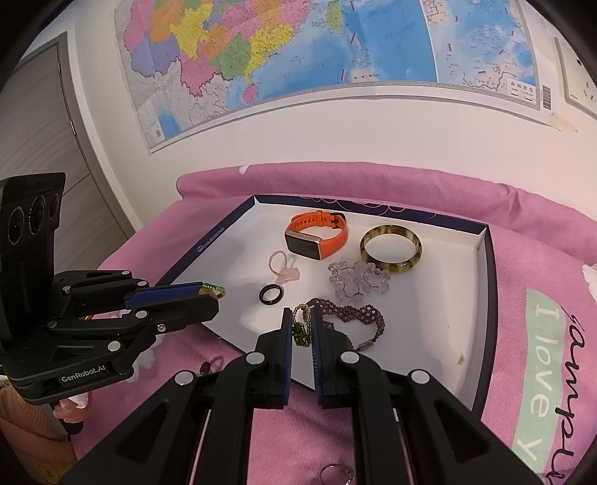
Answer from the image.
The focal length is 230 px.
### Work out how far the point at (407,255) is from the point at (130,207). Answer in cm.
Approx. 150.4 cm.

### Work out how far the point at (263,411) is from the point at (324,105). Answer in cm.
Approx. 34.4 cm.

### Work out how far the point at (374,116) is from the point at (456,245). Answer in cm.
Approx. 18.3 cm.

### Does the point at (456,245) appear closer to the camera than the point at (263,411) in this picture?
No.

